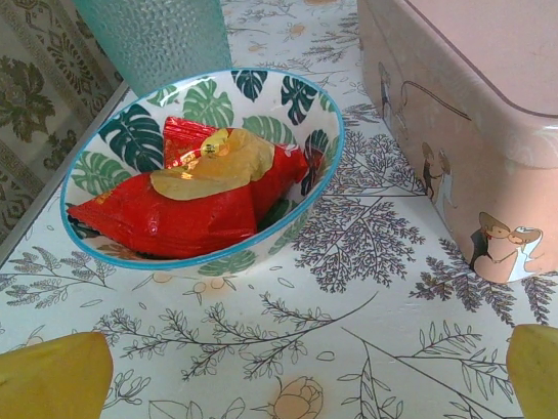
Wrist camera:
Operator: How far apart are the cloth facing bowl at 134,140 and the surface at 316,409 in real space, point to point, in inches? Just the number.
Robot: 6.0
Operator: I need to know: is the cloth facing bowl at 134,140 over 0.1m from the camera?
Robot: Yes.
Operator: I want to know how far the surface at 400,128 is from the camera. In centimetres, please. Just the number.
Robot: 21.0
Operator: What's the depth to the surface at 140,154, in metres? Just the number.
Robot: 0.208
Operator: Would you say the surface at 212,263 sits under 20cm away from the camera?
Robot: Yes.
